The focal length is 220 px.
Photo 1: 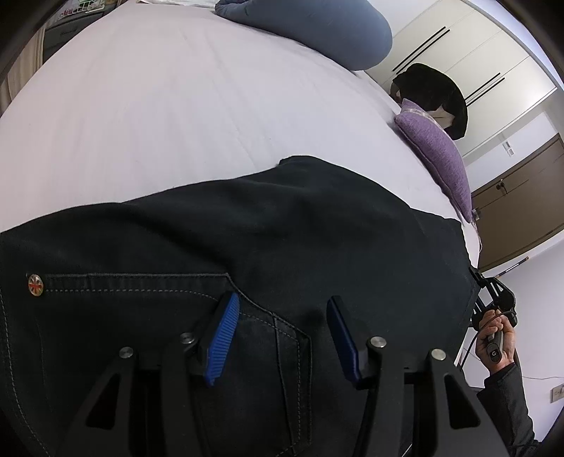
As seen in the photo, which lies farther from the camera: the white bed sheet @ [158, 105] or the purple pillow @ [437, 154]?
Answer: The purple pillow
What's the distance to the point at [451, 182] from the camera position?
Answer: About 53.1 cm
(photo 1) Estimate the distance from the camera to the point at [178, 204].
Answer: About 11.6 cm
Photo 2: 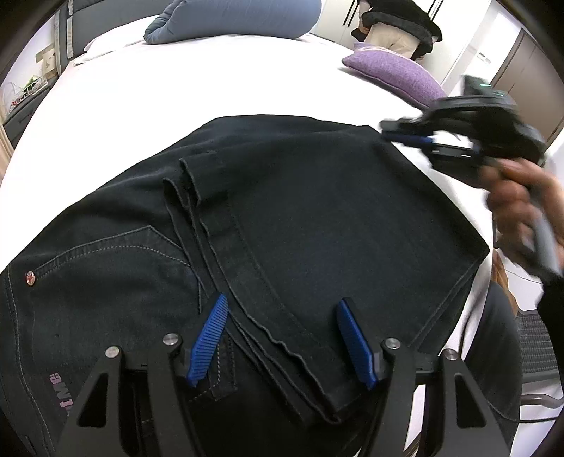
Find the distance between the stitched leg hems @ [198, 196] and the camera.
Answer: About 13.6 cm
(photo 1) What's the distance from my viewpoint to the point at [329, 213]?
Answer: About 16.6 cm
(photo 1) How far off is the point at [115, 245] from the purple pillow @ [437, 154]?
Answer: About 76.5 cm
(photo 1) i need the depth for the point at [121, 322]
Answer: About 8.1 cm
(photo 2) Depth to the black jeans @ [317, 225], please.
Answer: About 15.4 cm
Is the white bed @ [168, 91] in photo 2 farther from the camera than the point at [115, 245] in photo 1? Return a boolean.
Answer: True
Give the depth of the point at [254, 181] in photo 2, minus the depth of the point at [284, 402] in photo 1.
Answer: 5.7 cm
